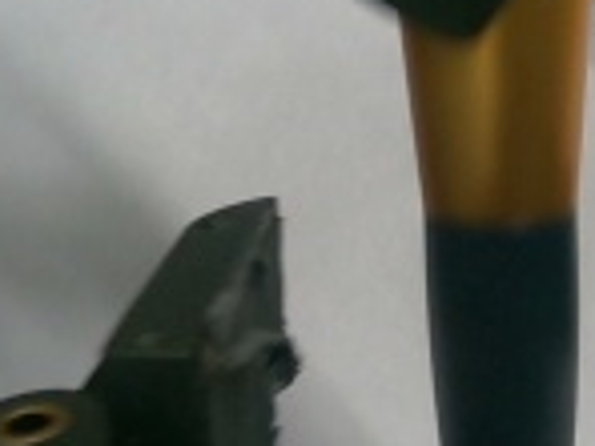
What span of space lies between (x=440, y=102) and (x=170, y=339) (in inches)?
1.47

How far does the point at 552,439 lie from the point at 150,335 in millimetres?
53

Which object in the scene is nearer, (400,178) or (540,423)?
(540,423)

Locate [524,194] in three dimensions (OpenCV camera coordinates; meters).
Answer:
(0.025, -0.003, 0.093)

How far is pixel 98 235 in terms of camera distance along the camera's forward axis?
0.245 meters

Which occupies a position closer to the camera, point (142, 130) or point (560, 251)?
point (560, 251)

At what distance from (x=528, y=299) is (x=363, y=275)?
12.5 cm

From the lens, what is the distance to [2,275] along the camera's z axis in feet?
0.791

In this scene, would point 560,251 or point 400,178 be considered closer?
point 560,251

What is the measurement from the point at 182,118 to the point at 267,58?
0.112ft

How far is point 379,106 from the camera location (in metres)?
0.259

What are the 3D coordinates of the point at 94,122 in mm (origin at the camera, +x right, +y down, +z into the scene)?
(-60, -30, 273)

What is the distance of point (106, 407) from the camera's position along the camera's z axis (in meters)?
0.075

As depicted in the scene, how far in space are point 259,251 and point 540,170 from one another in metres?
0.031

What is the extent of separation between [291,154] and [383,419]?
8.7cm

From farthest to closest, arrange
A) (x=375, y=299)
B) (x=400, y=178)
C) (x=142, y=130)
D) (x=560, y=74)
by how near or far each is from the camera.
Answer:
(x=142, y=130)
(x=400, y=178)
(x=375, y=299)
(x=560, y=74)

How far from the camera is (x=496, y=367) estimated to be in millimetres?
99

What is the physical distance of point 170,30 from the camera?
0.970 ft

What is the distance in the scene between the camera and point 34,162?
266 mm

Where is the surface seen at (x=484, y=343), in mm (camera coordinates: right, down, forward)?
(22, 14, 99)

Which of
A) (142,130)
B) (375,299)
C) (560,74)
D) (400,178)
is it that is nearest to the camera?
(560,74)

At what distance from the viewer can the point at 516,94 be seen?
0.288 feet

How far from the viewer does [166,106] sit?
27.3cm
